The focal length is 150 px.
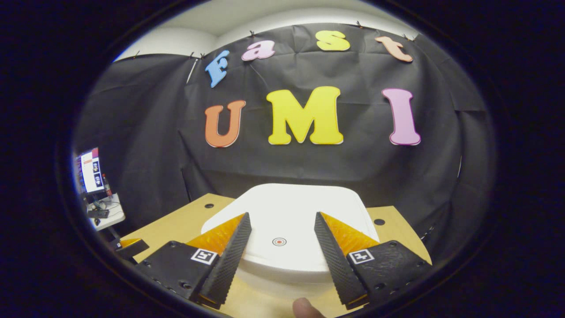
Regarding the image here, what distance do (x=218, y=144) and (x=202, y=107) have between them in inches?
13.17

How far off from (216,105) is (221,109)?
0.201ft

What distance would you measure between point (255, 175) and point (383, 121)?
0.670 metres

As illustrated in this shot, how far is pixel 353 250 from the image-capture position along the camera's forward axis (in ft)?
0.242

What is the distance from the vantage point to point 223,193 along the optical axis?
0.809 meters

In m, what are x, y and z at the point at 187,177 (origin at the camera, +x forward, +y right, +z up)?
(0.845, -0.707, -0.111)

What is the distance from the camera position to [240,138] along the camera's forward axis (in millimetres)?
698

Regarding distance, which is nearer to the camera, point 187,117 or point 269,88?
point 269,88

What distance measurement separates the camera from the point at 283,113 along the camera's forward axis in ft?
2.008

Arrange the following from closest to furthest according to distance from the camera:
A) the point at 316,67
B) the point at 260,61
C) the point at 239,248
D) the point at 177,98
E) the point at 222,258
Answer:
the point at 222,258 < the point at 239,248 < the point at 316,67 < the point at 260,61 < the point at 177,98

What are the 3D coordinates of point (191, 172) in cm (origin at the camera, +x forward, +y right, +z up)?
(84.3, -65.9, -7.0)

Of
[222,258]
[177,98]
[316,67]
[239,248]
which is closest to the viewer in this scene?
[222,258]

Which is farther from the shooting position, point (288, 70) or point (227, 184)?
point (227, 184)

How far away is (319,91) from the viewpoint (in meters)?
0.539

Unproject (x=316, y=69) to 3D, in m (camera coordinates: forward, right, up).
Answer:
(0.522, 0.151, 0.512)

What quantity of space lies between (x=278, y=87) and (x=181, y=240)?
2.915 ft

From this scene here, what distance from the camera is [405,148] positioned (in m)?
0.441

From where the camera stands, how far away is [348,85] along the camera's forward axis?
0.489 metres

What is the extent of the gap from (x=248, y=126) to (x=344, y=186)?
563 mm

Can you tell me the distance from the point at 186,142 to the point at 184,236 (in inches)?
27.26

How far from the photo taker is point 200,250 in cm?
6.2

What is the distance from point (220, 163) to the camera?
0.760 meters

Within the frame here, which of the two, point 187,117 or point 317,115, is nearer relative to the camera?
point 317,115
